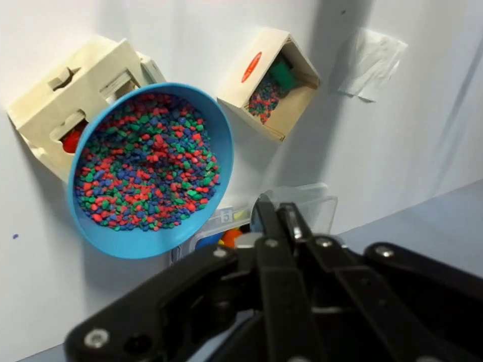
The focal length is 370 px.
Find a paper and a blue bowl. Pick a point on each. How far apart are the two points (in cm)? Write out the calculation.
Paper: at (374, 56), depth ≈ 77.3 cm
Blue bowl: at (131, 244), depth ≈ 37.1 cm
Gap in the image plane ≈ 53.4 cm
Depth gap = 77.3 − 37.1 = 40.2 cm
Distance = √(gap in the image plane² + depth gap²) = √(53.4² + 40.2²) = 66.8 cm
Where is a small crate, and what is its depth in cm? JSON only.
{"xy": [273, 44], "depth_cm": 54.9}
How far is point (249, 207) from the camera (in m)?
0.728
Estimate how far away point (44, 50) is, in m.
0.416
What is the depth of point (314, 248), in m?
0.125
